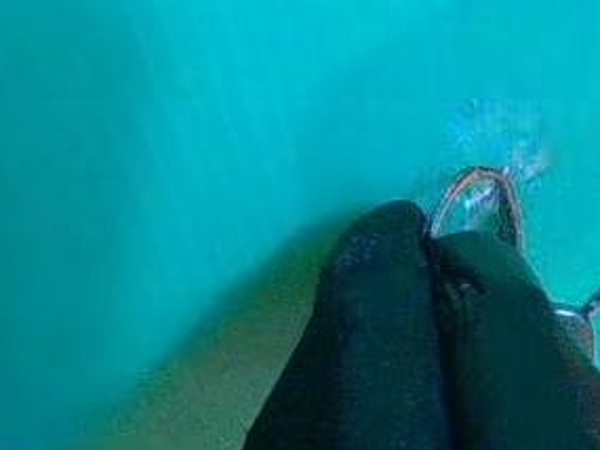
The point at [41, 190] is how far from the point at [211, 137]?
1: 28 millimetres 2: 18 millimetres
2
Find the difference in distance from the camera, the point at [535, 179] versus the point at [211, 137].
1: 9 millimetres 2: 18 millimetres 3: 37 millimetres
3
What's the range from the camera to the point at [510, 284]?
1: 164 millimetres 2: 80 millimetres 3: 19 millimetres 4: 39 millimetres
2
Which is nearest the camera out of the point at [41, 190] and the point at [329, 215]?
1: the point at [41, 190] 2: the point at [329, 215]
1
